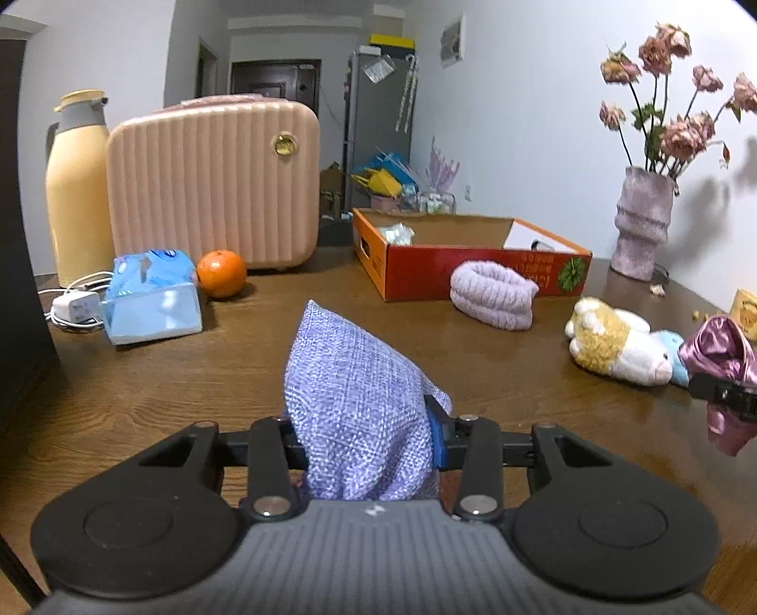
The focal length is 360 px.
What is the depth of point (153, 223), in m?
0.39
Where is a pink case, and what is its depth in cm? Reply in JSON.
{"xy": [201, 178], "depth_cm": 38.7}
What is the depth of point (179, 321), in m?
0.31
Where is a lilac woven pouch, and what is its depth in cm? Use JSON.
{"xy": [353, 396], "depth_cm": 11.2}
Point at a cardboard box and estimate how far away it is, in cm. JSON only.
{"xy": [419, 270], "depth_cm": 40.5}
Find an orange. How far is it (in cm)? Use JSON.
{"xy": [222, 270], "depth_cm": 38.0}
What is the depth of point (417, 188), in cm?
236.6
